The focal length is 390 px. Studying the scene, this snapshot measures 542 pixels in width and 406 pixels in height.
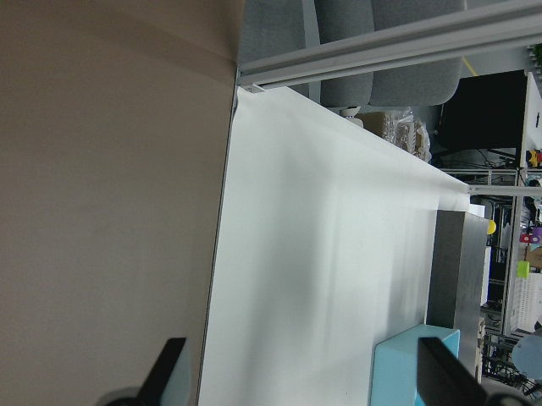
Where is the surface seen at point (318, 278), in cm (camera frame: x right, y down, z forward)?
(8.1, 13.5, 68.3)

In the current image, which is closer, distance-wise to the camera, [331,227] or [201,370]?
[201,370]

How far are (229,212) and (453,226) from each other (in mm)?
768

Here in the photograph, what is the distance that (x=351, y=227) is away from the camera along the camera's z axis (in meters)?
0.757

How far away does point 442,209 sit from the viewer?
1123 millimetres

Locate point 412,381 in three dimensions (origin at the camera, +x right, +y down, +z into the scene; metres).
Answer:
(0.292, 0.375, 0.816)

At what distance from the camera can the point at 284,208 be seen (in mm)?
608

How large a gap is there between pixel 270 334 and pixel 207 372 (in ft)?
0.395

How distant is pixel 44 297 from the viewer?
361 millimetres

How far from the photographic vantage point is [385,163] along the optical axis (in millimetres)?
852

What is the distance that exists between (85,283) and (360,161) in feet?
1.800

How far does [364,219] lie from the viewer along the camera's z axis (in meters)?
0.792

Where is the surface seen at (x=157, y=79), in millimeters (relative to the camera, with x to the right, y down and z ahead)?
(-128, -136, 437)

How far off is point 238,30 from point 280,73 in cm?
9.8

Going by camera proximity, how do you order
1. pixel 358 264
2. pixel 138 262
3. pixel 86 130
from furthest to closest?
1. pixel 358 264
2. pixel 138 262
3. pixel 86 130

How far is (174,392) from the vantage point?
0.115 m

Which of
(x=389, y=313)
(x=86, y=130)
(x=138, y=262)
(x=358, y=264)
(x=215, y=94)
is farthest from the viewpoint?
(x=389, y=313)

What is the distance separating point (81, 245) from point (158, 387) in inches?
12.47

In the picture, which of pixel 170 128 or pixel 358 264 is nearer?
pixel 170 128

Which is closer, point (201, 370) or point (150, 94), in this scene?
point (150, 94)

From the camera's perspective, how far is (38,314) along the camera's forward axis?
1.177 feet

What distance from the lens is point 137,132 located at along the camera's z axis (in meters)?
0.421

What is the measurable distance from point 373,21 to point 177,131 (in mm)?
823
